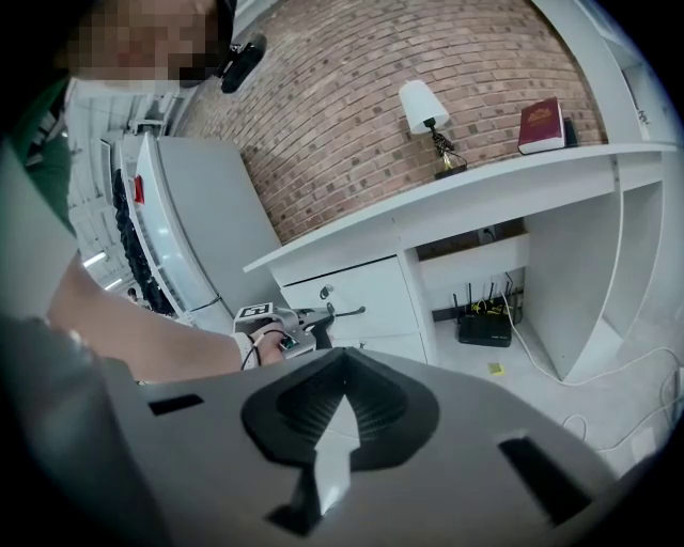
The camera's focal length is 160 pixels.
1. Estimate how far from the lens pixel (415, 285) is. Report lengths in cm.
29.7
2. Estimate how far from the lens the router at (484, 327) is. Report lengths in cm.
61.4
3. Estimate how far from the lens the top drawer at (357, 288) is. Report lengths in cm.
32.7
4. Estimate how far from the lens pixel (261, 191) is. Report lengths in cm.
90.6
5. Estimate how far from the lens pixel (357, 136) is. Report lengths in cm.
61.4
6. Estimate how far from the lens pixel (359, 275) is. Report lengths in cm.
31.1
